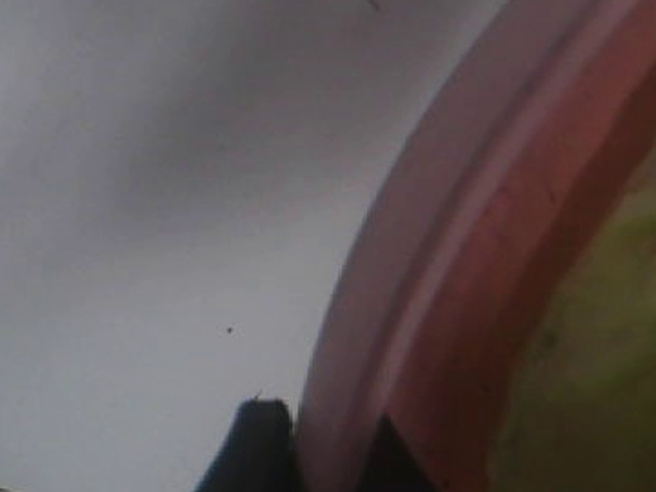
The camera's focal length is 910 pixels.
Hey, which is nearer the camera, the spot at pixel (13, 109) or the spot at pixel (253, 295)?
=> The spot at pixel (13, 109), by the look of it.
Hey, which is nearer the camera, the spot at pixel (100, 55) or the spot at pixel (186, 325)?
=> The spot at pixel (100, 55), by the look of it.
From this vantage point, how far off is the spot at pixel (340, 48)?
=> I'd say 23.7 centimetres.
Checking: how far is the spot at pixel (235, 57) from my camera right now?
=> Roughly 22.7 centimetres from the viewpoint.
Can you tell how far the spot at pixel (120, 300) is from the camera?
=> Roughly 24.0 centimetres from the viewpoint.
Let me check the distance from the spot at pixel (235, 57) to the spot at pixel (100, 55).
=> Somewhere around 3.3 centimetres.
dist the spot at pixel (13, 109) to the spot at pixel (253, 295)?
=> ~8.1 centimetres
